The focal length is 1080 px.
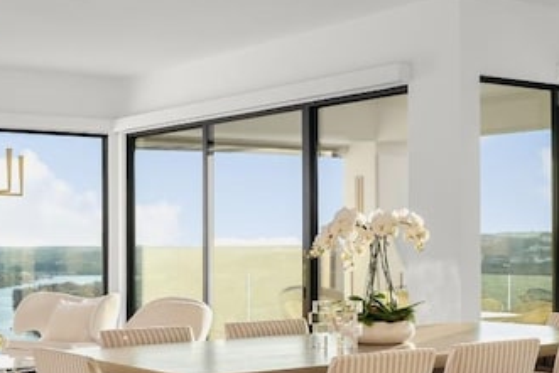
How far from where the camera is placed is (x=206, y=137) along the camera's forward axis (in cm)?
930

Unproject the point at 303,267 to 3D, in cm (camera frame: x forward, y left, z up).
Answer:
(816, -18, -62)

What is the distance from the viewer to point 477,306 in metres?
6.74

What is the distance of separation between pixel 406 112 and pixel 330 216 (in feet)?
3.56

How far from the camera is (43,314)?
8.56 m

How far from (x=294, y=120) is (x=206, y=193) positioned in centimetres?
145

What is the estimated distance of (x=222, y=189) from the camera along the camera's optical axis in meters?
9.21

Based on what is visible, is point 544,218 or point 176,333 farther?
point 544,218

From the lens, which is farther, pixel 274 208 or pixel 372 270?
pixel 274 208

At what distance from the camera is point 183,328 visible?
5.20 m

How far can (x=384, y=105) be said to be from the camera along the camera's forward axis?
292 inches

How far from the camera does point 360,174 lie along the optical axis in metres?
7.66

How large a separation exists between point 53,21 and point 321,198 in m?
2.32

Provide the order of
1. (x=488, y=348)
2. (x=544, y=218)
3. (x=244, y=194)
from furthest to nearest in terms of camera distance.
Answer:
(x=244, y=194), (x=544, y=218), (x=488, y=348)

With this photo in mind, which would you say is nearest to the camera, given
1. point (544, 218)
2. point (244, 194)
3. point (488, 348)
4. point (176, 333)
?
point (488, 348)

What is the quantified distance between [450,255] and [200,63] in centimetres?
334

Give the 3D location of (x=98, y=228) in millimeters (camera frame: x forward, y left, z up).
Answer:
(10277, 1740, -405)

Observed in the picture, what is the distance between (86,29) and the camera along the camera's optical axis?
778 cm

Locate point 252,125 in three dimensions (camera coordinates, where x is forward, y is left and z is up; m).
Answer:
(8.76, 0.22, 0.49)

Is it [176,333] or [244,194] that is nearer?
[176,333]

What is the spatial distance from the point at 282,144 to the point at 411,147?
160cm

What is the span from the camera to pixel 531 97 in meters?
7.23

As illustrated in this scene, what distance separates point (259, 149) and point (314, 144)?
77 cm
